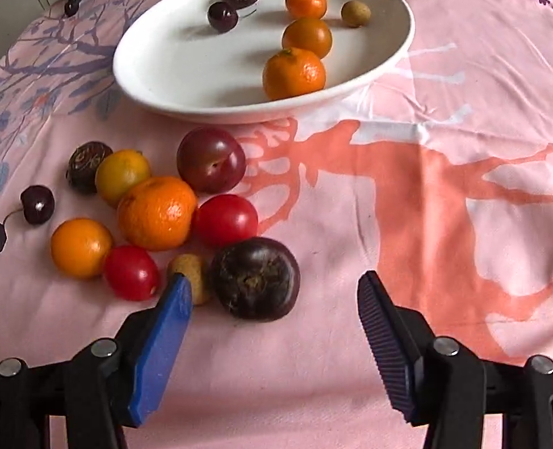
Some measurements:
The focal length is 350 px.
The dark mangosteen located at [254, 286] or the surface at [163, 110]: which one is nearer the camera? The dark mangosteen located at [254, 286].
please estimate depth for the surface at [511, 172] 17.8 cm.
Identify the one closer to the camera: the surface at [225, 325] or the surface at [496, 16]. The surface at [225, 325].
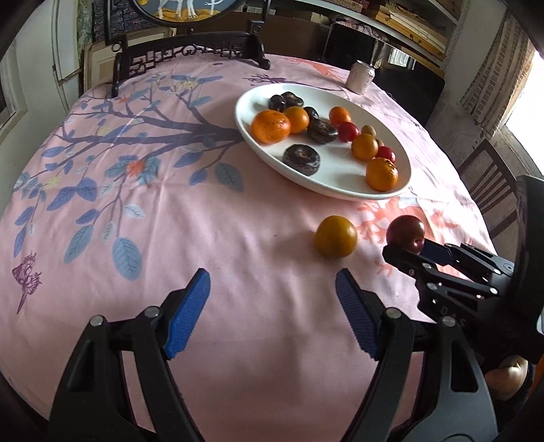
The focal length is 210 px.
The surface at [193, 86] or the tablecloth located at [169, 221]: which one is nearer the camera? The tablecloth located at [169, 221].
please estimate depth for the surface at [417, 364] 12.1 cm.
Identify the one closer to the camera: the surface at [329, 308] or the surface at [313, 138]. The surface at [329, 308].
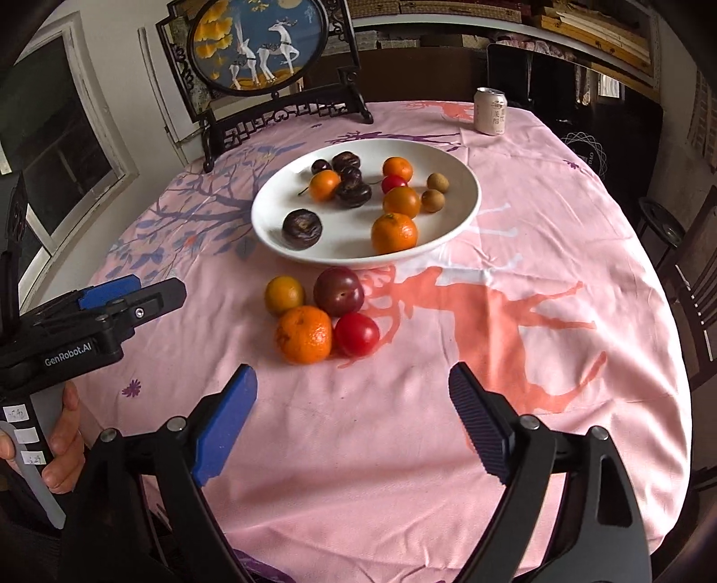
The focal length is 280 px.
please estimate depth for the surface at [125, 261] 35.7 cm.
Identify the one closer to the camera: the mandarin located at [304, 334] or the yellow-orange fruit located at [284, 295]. The mandarin.
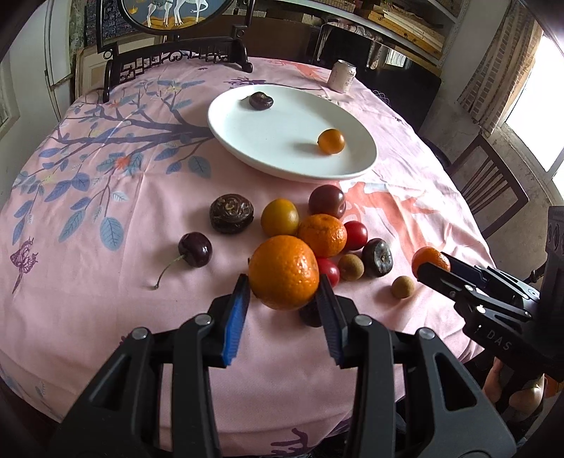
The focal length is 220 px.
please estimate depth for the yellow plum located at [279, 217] 18.7 cm.
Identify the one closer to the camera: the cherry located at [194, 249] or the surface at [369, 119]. The cherry located at [194, 249].
